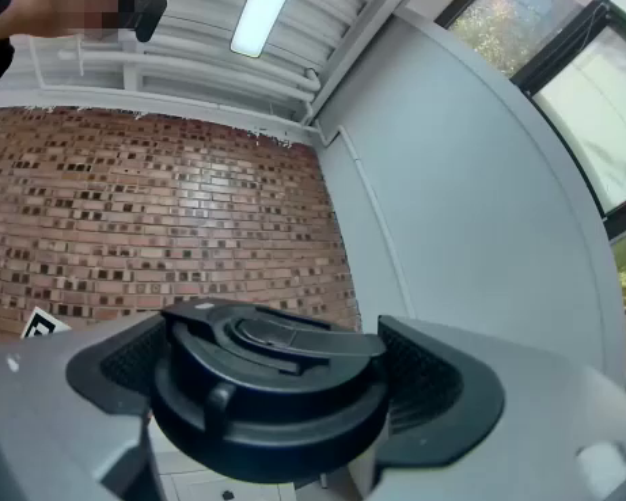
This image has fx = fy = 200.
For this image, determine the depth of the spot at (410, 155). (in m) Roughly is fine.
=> 1.07 m.
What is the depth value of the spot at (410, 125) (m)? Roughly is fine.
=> 1.04 m.
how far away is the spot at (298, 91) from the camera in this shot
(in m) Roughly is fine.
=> 1.36 m.
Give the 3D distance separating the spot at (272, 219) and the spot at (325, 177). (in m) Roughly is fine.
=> 0.70 m.
